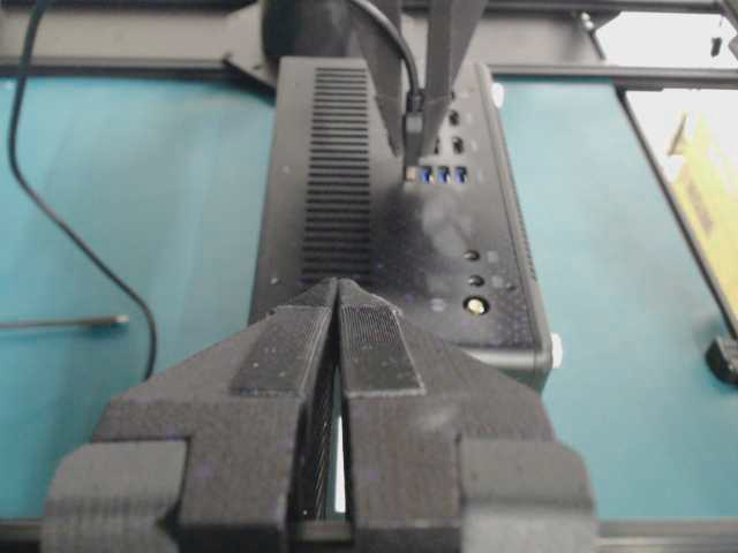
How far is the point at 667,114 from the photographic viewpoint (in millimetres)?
774

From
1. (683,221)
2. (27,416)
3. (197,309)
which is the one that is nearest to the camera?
(27,416)

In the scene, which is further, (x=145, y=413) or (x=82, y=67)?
(x=82, y=67)

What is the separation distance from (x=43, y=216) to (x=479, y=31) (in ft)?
1.773

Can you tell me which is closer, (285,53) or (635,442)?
(635,442)

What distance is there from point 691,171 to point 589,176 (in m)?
0.107

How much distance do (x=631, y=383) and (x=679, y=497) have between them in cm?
8.8

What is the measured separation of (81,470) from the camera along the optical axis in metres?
0.075

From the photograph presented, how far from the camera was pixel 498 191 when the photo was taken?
354 mm

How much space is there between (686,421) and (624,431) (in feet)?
0.154

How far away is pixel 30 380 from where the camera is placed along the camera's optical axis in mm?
504

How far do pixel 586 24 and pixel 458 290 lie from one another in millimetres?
712

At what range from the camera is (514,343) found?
291 millimetres

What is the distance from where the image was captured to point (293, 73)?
1.382ft

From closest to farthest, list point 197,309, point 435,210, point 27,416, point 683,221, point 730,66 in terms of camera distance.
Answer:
point 435,210 < point 27,416 < point 197,309 < point 683,221 < point 730,66

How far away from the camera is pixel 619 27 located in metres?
0.901

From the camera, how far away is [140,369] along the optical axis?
0.513 m

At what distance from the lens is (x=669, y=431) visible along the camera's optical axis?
1.630 feet

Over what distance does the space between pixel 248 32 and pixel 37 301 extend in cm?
40.1

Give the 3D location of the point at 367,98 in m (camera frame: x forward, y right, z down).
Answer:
(0.405, 0.007, -0.096)

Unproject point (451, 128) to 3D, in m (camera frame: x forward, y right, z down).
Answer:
(0.389, 0.051, -0.076)

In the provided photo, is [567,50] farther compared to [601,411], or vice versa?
[567,50]

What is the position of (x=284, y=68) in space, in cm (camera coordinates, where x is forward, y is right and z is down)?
(42.4, -4.1, -11.8)
